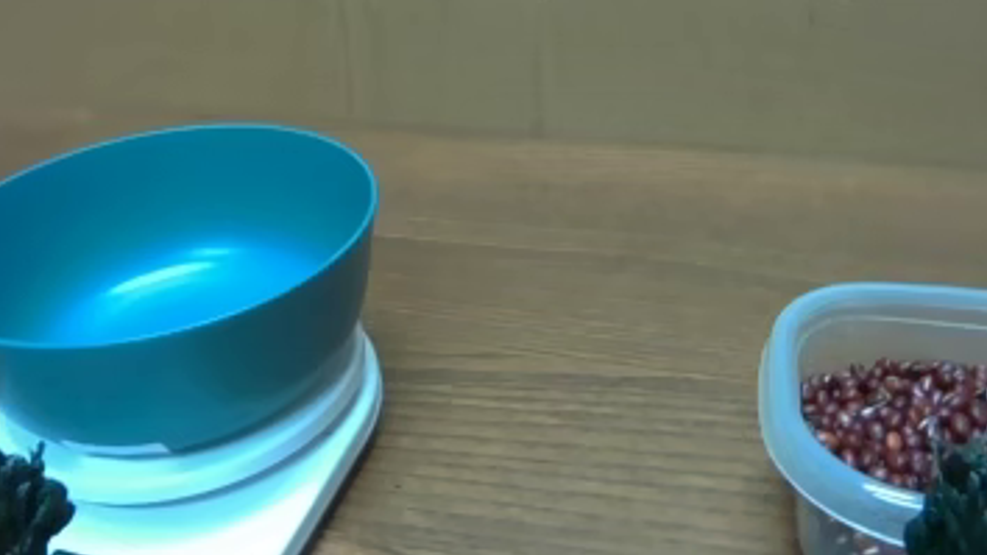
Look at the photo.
### The white scale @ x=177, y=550 — how much sideways and how much up or down to line up? Report lengths in cm. Just the number. Count right and up as positive.
-10.4, -16.8

### Exercise: find the lateral displacement from the fingertips to the bowl @ x=140, y=283. Report lengths in cm. Just the number. Positive means right.
-15.8

### How far ahead of the fingertips, along the approach axis, is the white scale? Report lengths in cm. Just the number.
14.6

### Along the gripper's forward direction, how far do the fingertips have left to the bowl @ x=140, y=283? Report lengths in cm. Just the number.
27.5

